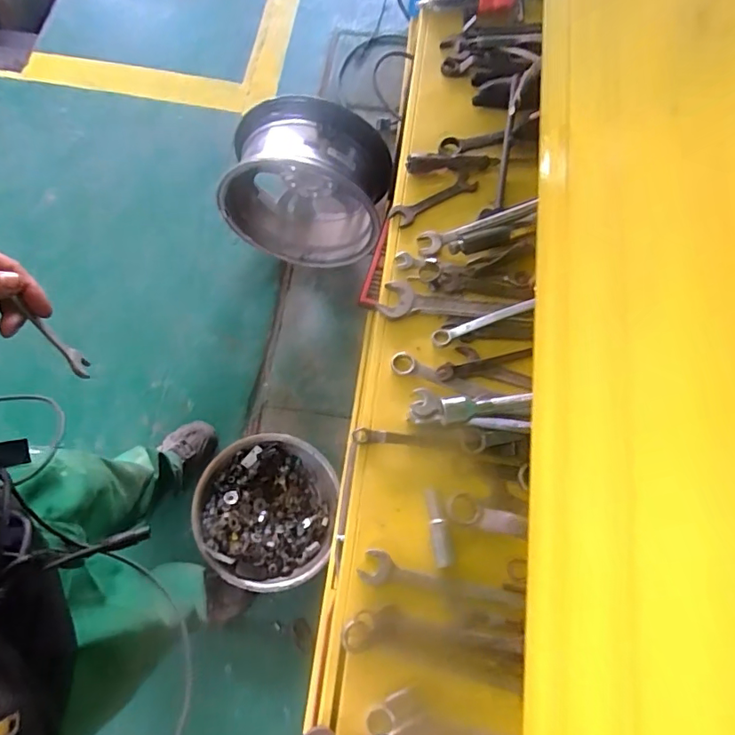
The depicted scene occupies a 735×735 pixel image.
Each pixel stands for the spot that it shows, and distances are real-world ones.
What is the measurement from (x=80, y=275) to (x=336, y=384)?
0.783m

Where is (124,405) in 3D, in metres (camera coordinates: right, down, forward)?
(-0.659, 0.104, 1.316)

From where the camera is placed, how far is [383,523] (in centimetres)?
53.8

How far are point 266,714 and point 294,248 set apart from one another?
115.8 centimetres

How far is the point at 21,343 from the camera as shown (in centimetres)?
139.0

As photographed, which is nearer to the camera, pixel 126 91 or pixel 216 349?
pixel 216 349

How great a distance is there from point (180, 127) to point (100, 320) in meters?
0.707

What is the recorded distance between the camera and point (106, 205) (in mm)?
1479

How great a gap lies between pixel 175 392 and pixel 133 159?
31.15 inches

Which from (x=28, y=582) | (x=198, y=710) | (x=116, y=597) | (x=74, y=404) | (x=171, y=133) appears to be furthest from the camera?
(x=171, y=133)

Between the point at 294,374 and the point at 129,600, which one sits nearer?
the point at 129,600

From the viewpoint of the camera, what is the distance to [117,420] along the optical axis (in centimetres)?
127.4

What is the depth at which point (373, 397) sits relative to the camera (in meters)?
0.590

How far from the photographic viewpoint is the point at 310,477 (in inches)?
50.01

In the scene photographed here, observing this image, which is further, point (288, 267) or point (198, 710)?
point (288, 267)

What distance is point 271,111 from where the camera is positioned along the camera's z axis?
1.235 m

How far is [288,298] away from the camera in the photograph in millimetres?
1445

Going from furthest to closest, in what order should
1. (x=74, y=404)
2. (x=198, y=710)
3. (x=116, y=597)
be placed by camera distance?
1. (x=74, y=404)
2. (x=198, y=710)
3. (x=116, y=597)

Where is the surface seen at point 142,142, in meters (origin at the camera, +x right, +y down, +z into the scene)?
(-0.720, -0.719, 1.577)

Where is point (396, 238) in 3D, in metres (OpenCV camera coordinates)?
(0.036, -0.165, 0.666)

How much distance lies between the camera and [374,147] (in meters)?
1.268

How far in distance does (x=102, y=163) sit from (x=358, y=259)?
0.879m

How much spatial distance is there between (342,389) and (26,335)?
92.8 centimetres
